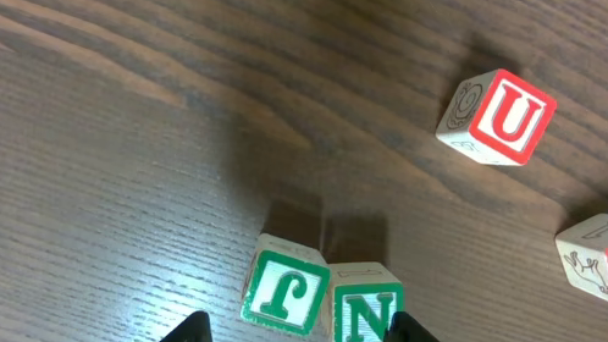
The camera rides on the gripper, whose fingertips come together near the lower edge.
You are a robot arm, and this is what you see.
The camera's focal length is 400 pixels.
the cube @ x=286, y=285 fingertip range: 62 millimeters.
TCP correction for the block @ x=501, y=110: Right 84 millimeters, then up 33 millimeters.
TCP to the block @ x=501, y=110 along tool axis: 89 millimeters.
